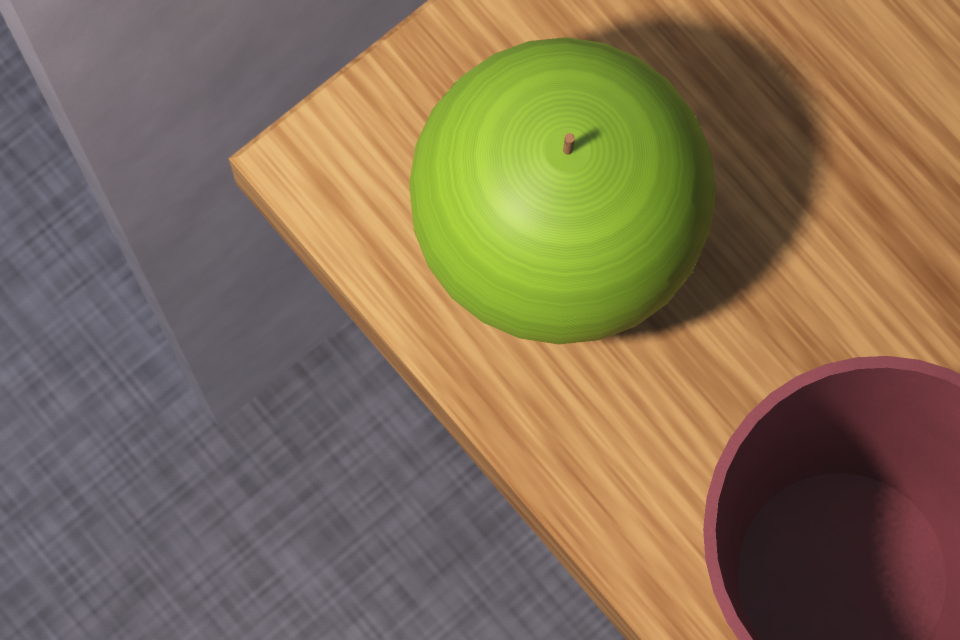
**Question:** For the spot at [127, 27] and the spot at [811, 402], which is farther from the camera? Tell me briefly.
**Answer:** The spot at [127, 27] sits farther back.

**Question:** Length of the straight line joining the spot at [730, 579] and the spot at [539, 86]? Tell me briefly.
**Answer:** The distance is about 13.6 centimeters.

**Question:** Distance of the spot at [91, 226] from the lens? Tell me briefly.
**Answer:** Depth: 155.4 centimeters.

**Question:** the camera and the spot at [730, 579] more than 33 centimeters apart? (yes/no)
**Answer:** yes

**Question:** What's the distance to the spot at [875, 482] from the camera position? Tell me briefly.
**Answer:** I'd say 68.8 centimeters.

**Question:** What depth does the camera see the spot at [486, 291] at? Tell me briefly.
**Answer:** It's roughly 64.9 centimeters from the lens.

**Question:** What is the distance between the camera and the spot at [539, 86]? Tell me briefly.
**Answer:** About 64.3 centimeters.

